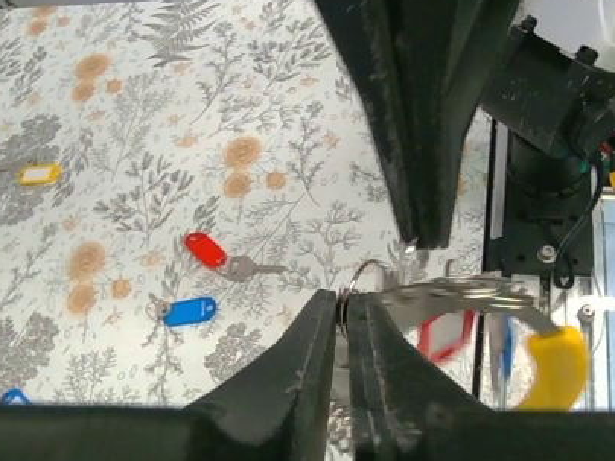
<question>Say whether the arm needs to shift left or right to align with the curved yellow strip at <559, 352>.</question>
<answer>right</answer>
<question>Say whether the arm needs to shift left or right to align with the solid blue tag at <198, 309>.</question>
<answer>left</answer>
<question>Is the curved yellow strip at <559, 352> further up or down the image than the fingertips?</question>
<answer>down</answer>
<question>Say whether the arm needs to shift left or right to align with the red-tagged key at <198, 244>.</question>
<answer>left</answer>
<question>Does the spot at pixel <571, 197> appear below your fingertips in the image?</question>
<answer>no</answer>
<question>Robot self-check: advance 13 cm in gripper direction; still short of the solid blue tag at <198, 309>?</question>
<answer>yes</answer>
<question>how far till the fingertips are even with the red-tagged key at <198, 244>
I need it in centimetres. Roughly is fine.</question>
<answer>around 25 cm</answer>
